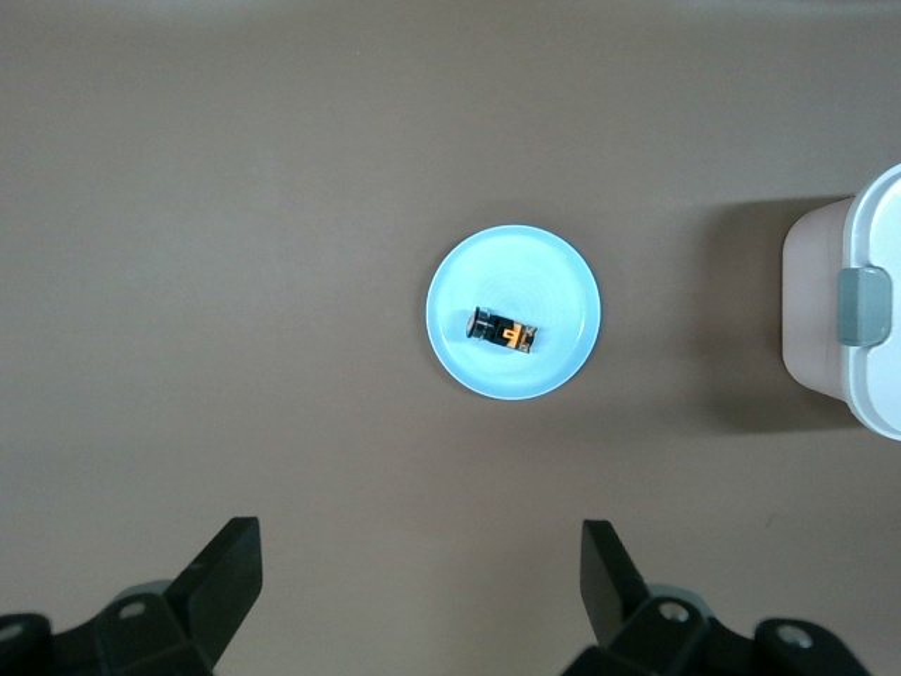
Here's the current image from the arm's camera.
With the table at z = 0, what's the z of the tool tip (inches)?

The drop is 17.4 inches.

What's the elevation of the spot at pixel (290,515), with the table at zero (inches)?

Its height is 0.0 inches.

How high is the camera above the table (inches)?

The camera is at 23.6 inches.

